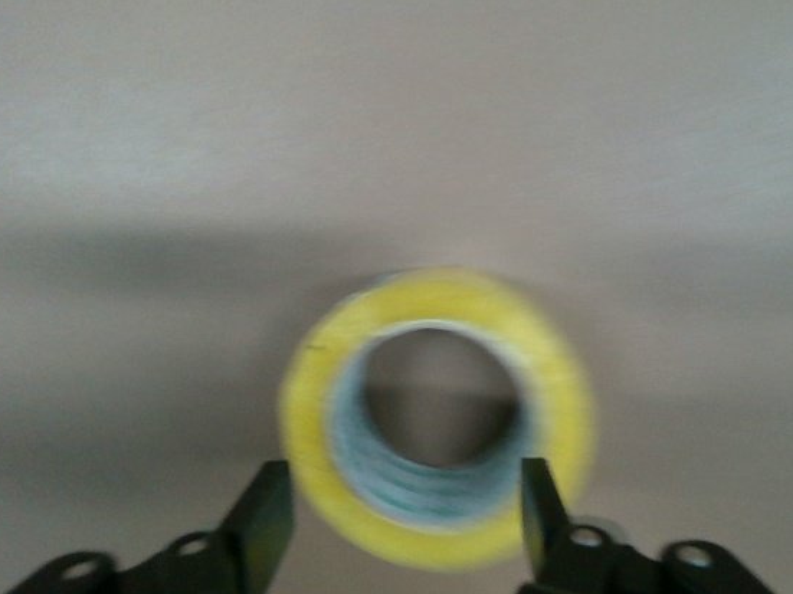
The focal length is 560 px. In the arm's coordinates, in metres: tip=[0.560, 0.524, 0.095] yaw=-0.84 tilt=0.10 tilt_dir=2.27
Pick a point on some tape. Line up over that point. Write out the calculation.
Tape: pixel (429, 518)
Going straight down, the gripper lands at: (433, 399)
Error right in the image ≈ 0.002 m
Error up in the image ≈ -0.035 m
Image right, in the arm's axes = (cos(yaw), sin(yaw)) = (cos(-0.84), sin(-0.84)) = (0.667, -0.745)
Image up, in the arm's axes = (-sin(yaw), cos(yaw)) = (0.745, 0.667)
Move = error right * image right + error up * image up = 0.002 * (0.667, -0.745) + (-0.035) * (0.745, 0.667) = (-0.025, -0.025) m
Goal = tip + move = (0.560, 0.524) + (-0.025, -0.025) = (0.535, 0.499) m
Length of the move = sqrt((-0.025)^2 + (-0.025)^2) = 0.035 m
Lined up before the move (within 0.02 m)? 0.035 >= 0.02, so no
